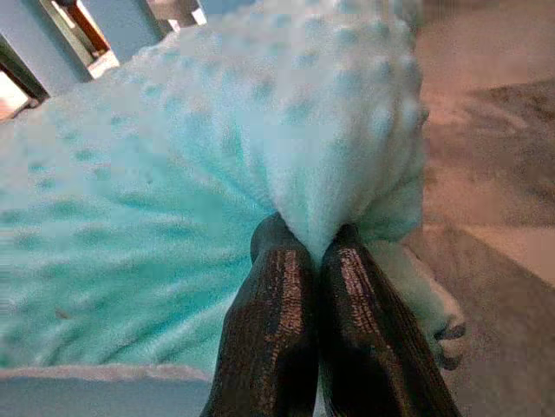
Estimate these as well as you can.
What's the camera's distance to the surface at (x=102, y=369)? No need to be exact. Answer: It's roughly 107 mm from the lens.
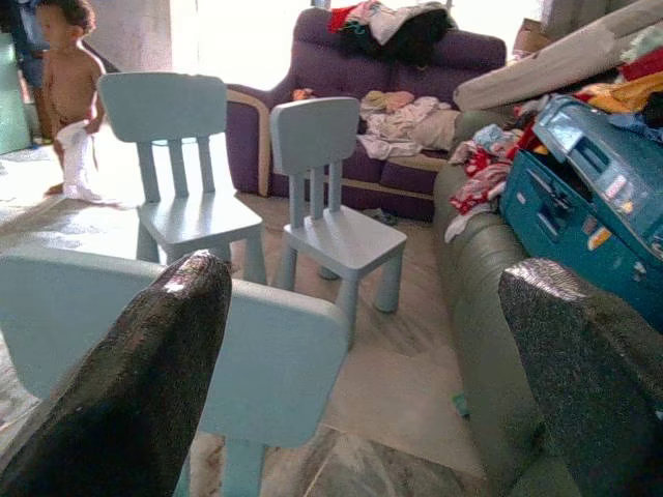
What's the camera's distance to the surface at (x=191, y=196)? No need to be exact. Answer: It's roughly 1285 mm from the lens.
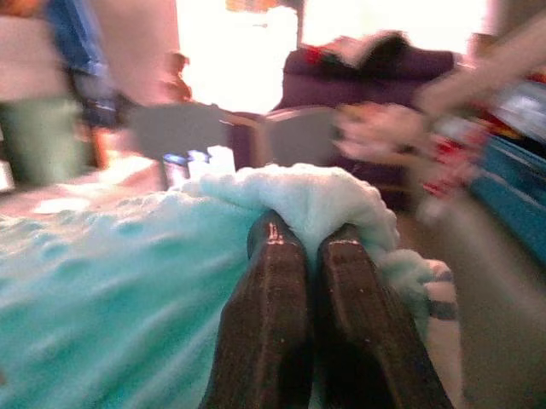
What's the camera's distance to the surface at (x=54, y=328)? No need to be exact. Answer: It's roughly 89 mm from the lens.
